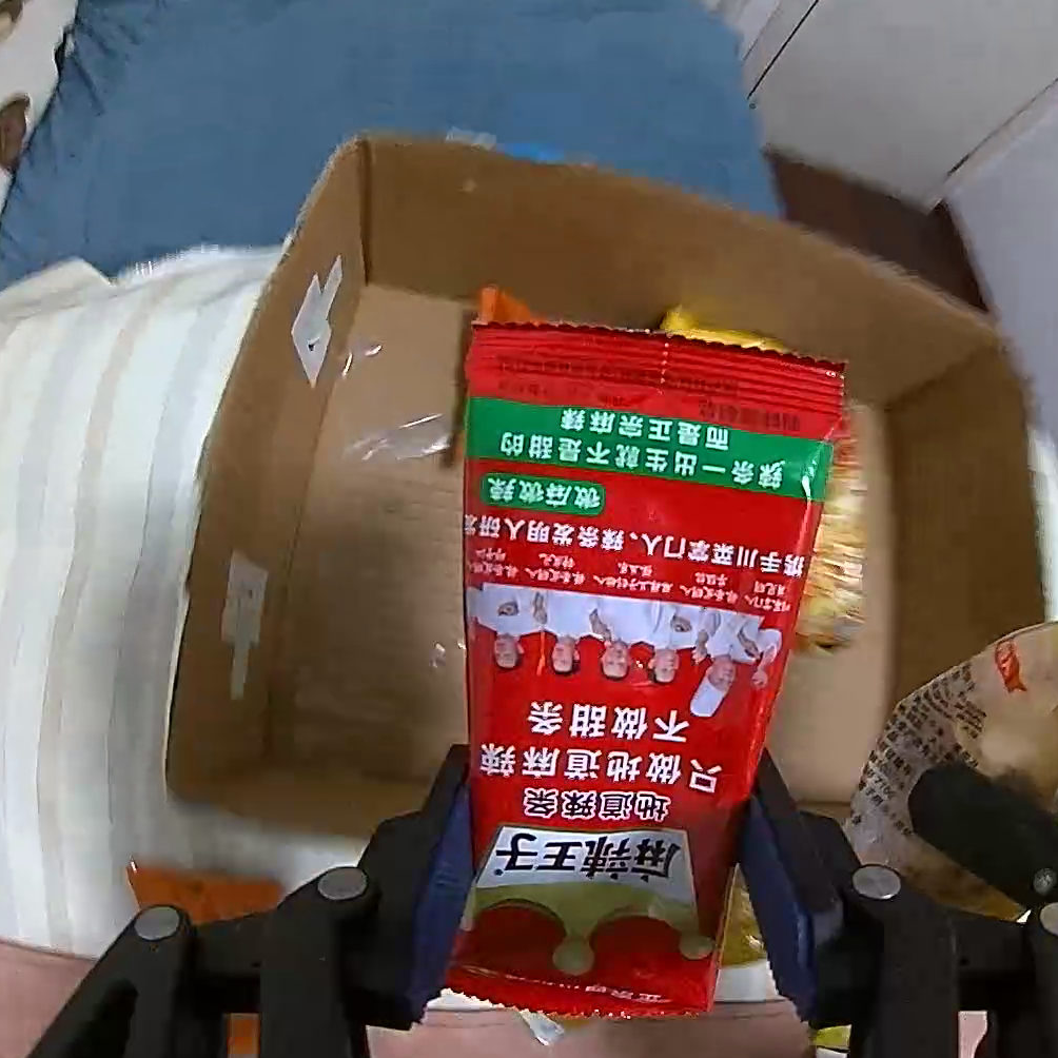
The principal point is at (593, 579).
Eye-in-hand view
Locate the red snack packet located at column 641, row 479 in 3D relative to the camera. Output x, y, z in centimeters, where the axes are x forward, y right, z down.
(8.8, 0.4, -1.7)
